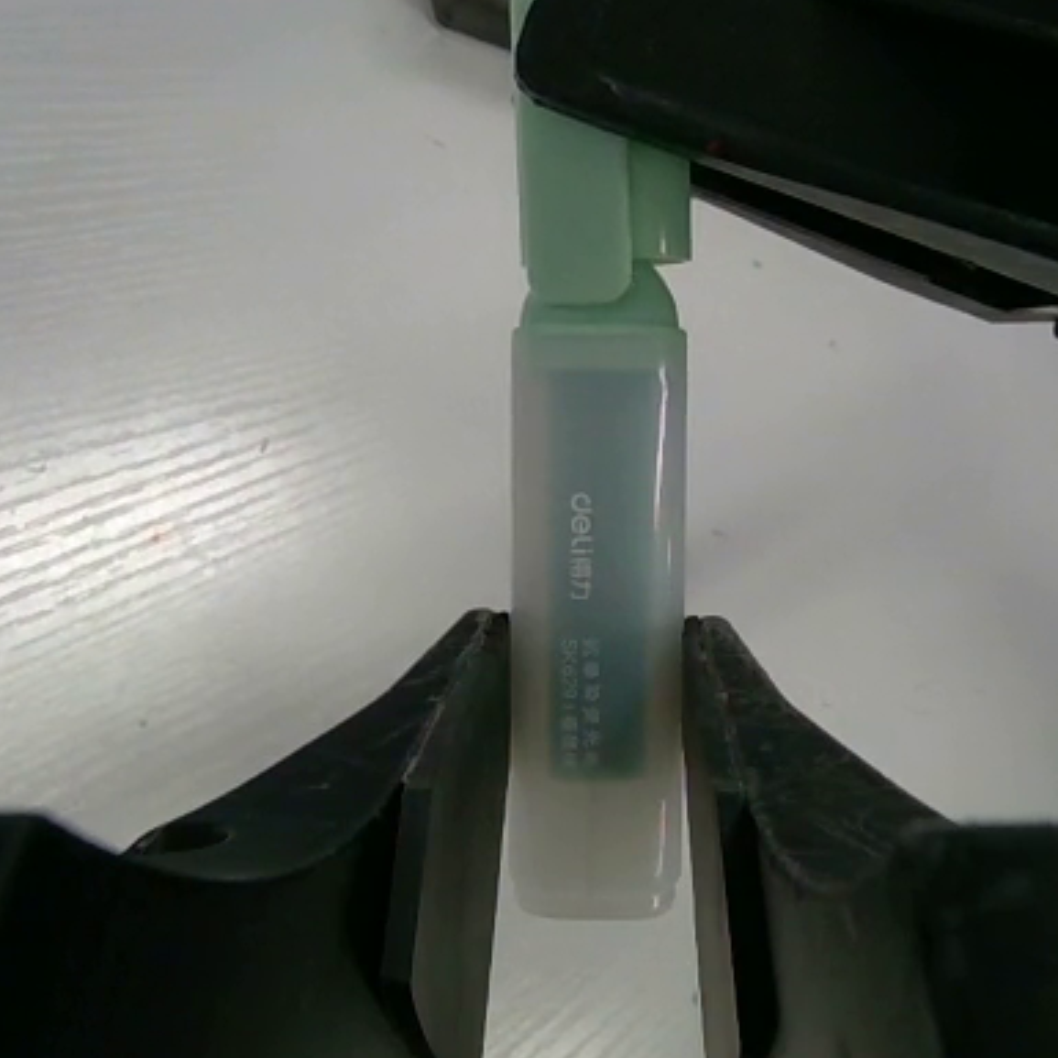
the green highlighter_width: 0.022 m
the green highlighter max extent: 0.100 m
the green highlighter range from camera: 0.136 m
